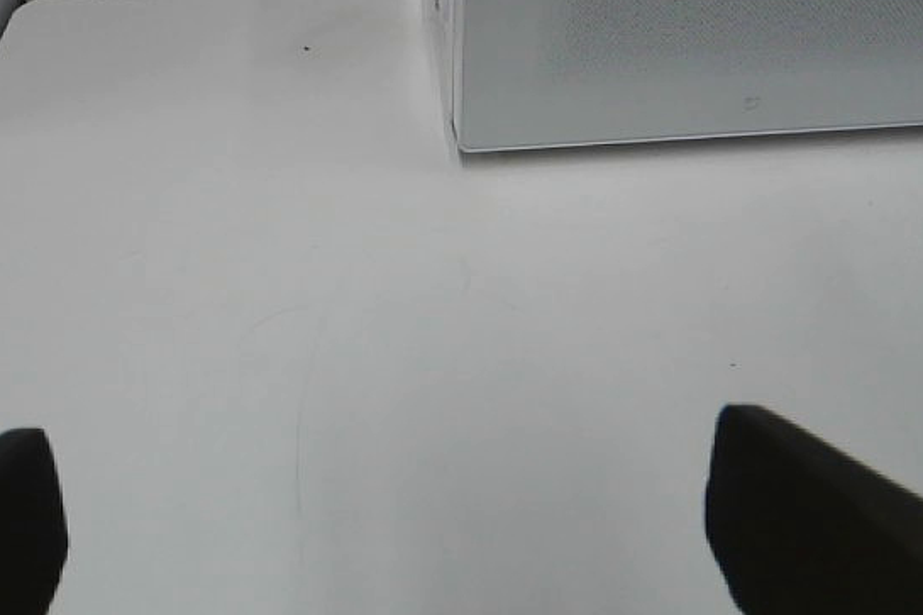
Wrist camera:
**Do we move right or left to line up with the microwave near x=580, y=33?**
To grasp the microwave, the jaws have to slide right.

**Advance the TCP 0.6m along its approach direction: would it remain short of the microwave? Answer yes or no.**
No

